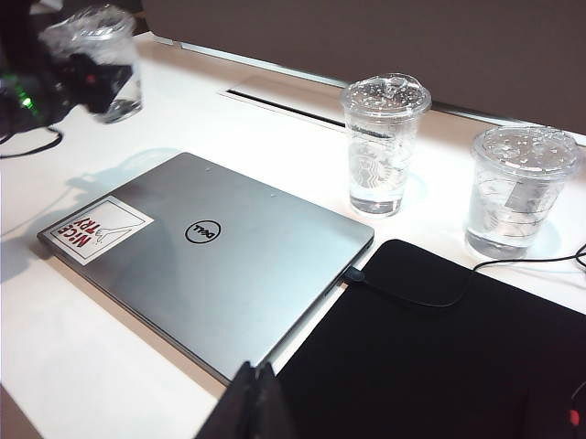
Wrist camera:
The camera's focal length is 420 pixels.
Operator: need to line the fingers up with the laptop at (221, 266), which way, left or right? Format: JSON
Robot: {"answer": "left"}
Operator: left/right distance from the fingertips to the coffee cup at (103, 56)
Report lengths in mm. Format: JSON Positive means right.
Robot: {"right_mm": -192}
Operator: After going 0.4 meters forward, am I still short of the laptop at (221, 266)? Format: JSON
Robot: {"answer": false}
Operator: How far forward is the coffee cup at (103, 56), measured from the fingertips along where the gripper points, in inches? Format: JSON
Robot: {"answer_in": 14.7}
